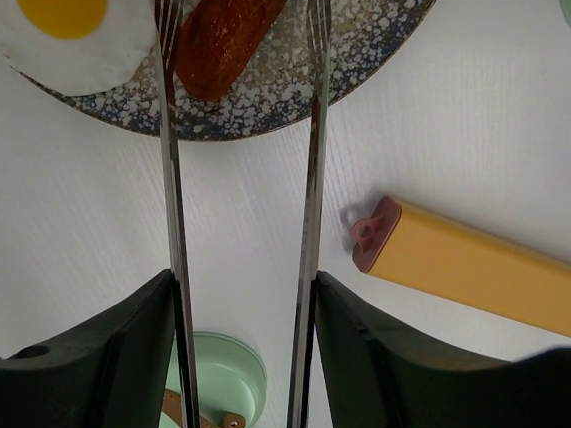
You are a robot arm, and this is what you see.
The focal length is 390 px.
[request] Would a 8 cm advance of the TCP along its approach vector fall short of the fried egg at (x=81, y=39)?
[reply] yes
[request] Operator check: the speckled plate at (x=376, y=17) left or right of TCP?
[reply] right
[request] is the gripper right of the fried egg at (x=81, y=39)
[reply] yes
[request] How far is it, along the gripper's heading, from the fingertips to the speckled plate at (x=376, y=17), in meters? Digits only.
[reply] 0.133
